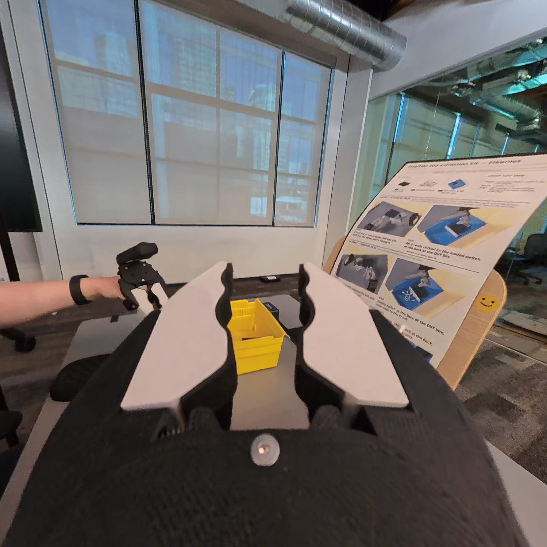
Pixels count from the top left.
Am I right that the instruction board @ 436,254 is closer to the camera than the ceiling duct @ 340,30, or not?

Yep.

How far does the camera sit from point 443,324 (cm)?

About 37.9 cm.

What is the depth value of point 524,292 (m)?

3.908 m, roughly.

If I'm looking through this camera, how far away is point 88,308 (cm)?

The depth is 235.0 cm.

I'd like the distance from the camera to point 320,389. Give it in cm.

6.8 cm.

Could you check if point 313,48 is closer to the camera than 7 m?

Yep.

